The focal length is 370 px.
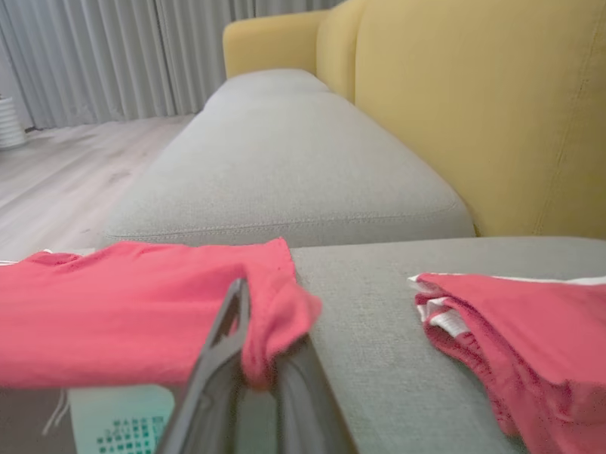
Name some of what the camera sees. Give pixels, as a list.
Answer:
- pale green printed label (117, 433)

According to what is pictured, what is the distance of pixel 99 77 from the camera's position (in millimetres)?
3325

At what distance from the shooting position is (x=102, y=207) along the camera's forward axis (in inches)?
59.26

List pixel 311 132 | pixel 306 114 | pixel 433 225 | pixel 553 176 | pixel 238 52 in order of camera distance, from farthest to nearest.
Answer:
pixel 238 52, pixel 306 114, pixel 311 132, pixel 433 225, pixel 553 176

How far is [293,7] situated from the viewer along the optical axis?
10.785 ft

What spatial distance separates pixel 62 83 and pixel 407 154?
148.74 inches

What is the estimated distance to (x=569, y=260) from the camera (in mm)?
351

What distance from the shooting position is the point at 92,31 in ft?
10.394

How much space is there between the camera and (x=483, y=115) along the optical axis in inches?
22.26

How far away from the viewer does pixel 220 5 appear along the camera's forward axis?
3.208 metres

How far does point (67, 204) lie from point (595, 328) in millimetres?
1813

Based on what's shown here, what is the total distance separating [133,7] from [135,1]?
4.5 centimetres

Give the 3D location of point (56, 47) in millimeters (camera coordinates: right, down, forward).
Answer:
(-2210, -1624, 3181)

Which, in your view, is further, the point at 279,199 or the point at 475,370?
the point at 279,199

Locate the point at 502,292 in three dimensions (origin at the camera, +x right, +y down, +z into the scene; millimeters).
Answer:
(102, 34, 202)

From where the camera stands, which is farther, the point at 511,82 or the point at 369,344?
the point at 511,82

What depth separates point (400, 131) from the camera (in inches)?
36.08
